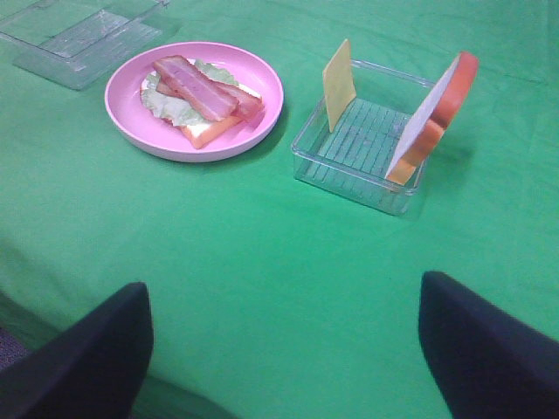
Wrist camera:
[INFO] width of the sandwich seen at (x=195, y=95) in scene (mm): 129
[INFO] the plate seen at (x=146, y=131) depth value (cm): 50
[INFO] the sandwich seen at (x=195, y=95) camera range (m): 0.50
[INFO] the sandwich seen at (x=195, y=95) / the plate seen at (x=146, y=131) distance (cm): 7
